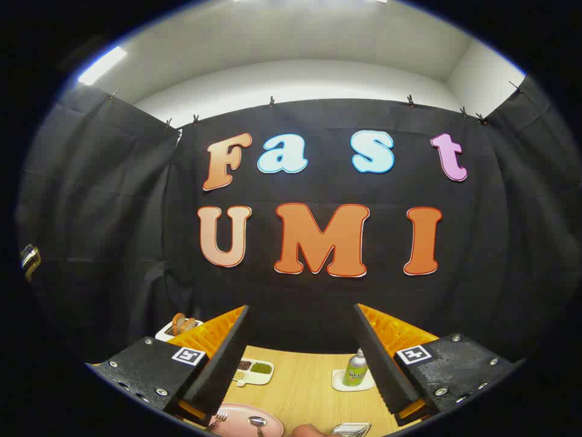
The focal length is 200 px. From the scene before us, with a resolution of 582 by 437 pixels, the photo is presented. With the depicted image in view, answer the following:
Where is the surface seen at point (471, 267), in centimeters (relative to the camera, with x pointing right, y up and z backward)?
(73.2, -21.9, -52.9)

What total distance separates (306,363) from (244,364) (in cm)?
22.6

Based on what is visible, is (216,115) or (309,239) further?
(216,115)

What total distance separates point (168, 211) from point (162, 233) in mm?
142

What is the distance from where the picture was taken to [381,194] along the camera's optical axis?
674mm

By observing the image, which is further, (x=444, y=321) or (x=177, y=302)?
(x=177, y=302)

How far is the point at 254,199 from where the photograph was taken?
81.7 cm

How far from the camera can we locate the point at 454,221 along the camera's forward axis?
22.62 inches

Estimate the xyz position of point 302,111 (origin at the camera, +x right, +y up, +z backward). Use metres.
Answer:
(0.046, 0.583, -0.814)

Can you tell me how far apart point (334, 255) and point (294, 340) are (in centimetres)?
46.8

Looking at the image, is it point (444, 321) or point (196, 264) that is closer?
point (444, 321)

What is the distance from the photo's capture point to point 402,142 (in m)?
0.67

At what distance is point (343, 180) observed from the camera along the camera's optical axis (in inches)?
28.31

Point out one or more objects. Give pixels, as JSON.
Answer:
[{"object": "pink plate", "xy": [241, 419]}, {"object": "wooden counter", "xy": [305, 389]}]

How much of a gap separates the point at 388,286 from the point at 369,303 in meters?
0.10

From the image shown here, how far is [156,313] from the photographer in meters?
0.77

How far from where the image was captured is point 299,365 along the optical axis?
524mm

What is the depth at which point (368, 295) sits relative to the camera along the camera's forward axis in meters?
0.65
